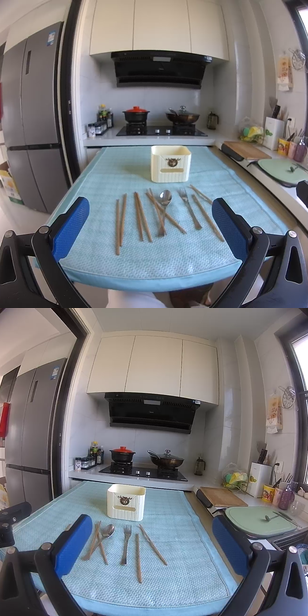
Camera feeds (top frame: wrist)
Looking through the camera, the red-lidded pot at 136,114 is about 121.3 centimeters away.
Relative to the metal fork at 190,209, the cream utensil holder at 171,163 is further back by 13.2 centimeters.
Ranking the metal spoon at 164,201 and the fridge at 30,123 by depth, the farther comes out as the fridge.
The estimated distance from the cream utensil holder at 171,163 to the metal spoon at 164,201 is 16.2 centimeters.
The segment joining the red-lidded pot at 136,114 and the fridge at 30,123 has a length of 94.5 centimeters.
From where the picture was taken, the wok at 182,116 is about 117.9 centimeters away.
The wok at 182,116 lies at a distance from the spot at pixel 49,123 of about 107.3 centimeters.
